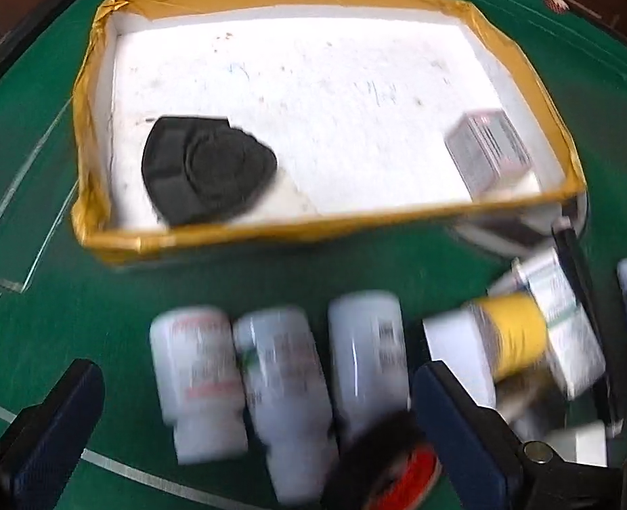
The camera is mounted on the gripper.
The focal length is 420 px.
The camera is separated from pixel (542, 368) by 19 cm.
Looking through the camera, pixel (177, 235) is about 16 cm away.
Pixel (188, 271) is at a depth of 20 cm.
Measured from the camera, pixel (266, 122) is 24 cm away.
